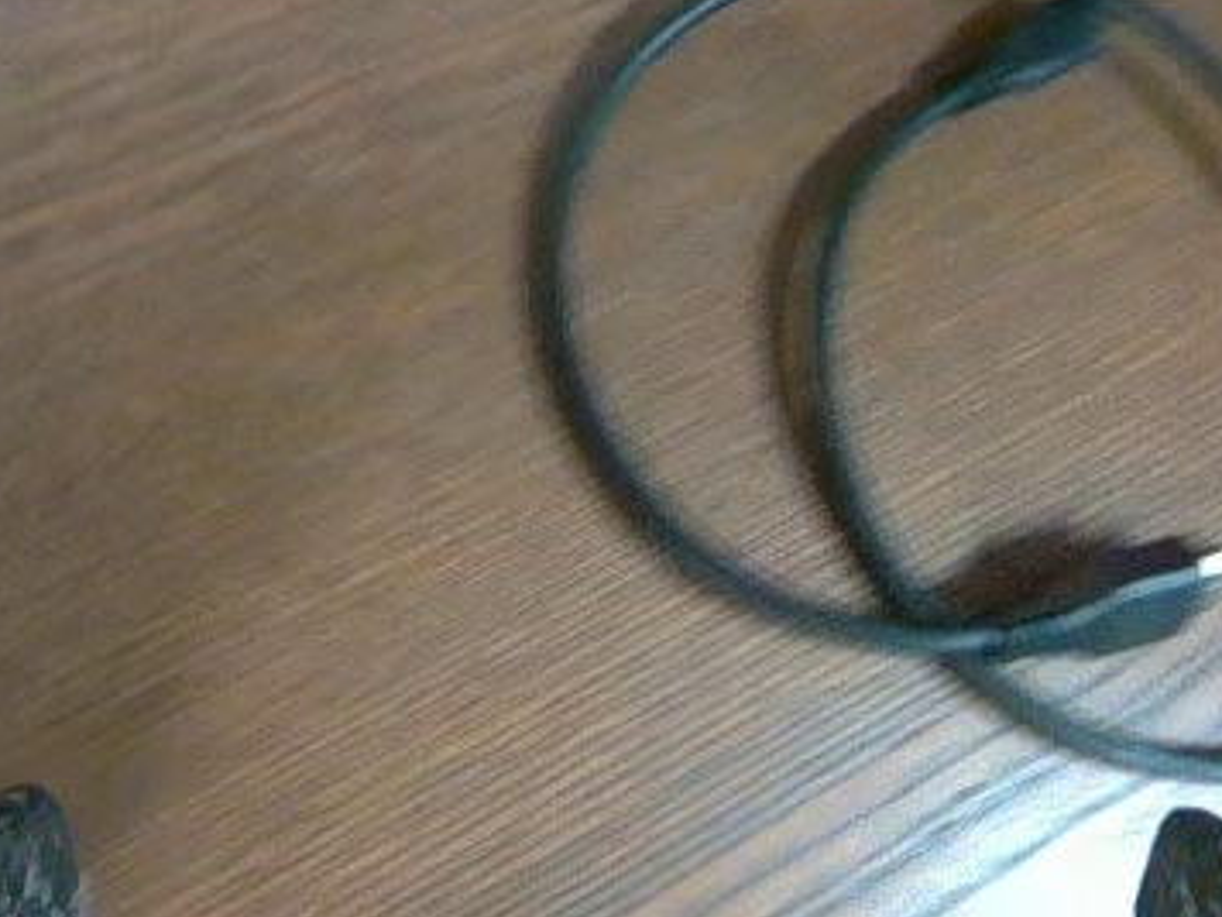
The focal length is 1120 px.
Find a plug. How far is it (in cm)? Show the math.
Position in the image: (1134, 595)
Edges: (1113, 555), (1139, 644)
Apparent size = sqrt((1139 - 1113)^2 + (644 - 555)^2) = 93 px
Real size ≈ 1.7 cm
Distance from the camera = focal length * real size / apparent size = 1120 * 1.7 / 93 = 20.5 cm
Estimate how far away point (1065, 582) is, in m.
0.199
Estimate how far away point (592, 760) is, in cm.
18.4
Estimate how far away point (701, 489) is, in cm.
20.0
